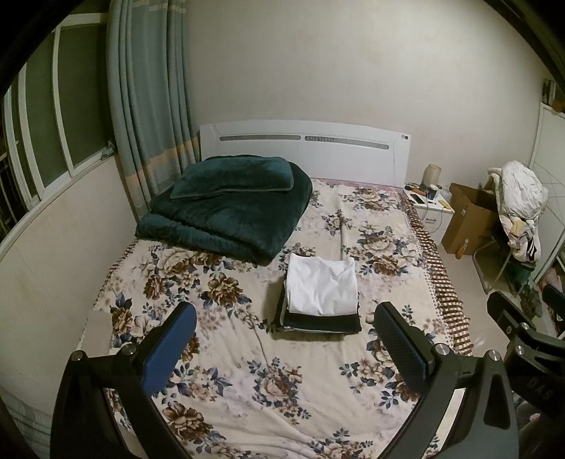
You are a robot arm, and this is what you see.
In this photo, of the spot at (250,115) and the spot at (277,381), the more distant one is the spot at (250,115).
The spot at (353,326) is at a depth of 0.59 m.
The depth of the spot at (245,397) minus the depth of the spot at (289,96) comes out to -0.86 m.
